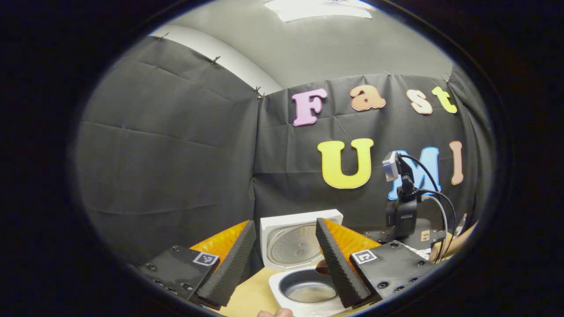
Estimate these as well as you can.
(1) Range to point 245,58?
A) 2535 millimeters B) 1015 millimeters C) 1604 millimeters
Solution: C) 1604 millimeters
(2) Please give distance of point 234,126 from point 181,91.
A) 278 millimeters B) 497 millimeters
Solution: B) 497 millimeters
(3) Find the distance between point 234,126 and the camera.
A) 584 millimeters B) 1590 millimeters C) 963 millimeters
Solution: C) 963 millimeters
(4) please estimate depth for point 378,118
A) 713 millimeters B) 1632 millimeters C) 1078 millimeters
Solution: A) 713 millimeters
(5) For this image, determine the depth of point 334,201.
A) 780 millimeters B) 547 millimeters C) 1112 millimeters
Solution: A) 780 millimeters
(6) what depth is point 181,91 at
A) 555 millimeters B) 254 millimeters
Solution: A) 555 millimeters
